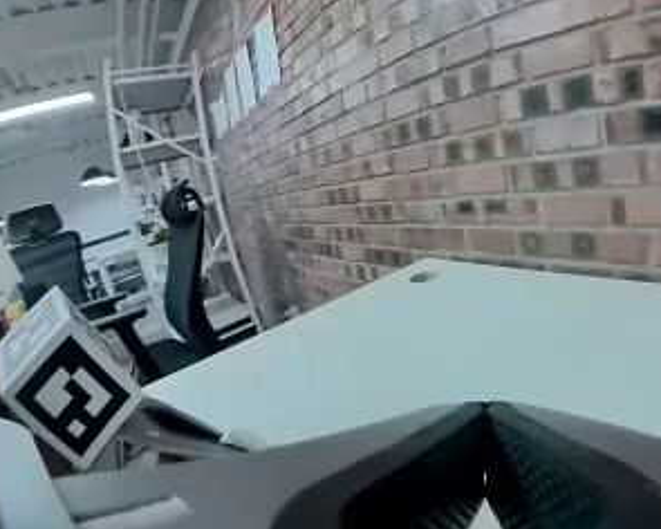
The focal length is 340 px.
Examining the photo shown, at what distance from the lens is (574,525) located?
52 millimetres

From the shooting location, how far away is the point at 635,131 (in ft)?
0.961

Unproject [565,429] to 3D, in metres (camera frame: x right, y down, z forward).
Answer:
(0.058, 0.047, 0.071)

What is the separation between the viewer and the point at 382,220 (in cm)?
88.6

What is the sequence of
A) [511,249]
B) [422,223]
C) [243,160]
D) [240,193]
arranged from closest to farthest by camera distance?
[511,249]
[422,223]
[243,160]
[240,193]

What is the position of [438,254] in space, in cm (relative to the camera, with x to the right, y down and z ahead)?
(23.4, -2.1, 73.5)

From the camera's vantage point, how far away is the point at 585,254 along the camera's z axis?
41.7 centimetres

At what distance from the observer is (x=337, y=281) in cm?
125.5

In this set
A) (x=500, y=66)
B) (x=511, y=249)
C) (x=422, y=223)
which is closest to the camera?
(x=500, y=66)

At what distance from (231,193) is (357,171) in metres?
1.542

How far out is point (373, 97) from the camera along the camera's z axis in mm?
765

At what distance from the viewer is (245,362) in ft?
1.717

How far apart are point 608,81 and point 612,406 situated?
41.4 centimetres

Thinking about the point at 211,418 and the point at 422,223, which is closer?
the point at 211,418

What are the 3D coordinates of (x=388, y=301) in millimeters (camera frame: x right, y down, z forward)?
(95, 63, 579)

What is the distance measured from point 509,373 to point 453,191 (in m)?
0.427

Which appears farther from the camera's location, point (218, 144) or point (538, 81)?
point (218, 144)

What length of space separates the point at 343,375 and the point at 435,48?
585mm

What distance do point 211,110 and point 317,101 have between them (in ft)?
5.114

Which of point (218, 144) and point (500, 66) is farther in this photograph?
point (218, 144)

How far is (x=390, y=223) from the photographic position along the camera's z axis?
0.855 meters

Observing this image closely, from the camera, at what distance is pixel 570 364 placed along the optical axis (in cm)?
26.7

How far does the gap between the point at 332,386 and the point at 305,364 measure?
0.079 m
